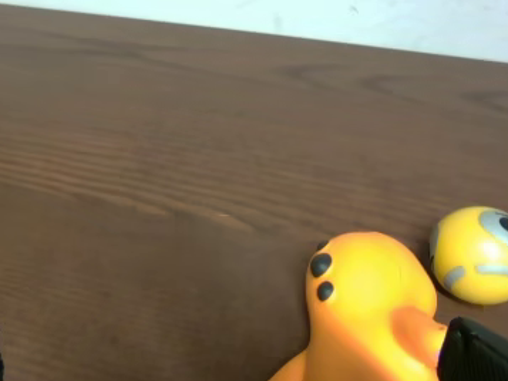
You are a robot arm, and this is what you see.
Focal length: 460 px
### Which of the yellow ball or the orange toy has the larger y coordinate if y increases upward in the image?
the yellow ball

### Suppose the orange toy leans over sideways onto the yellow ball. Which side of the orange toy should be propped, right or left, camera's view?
right

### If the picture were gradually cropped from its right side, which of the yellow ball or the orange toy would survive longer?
the orange toy

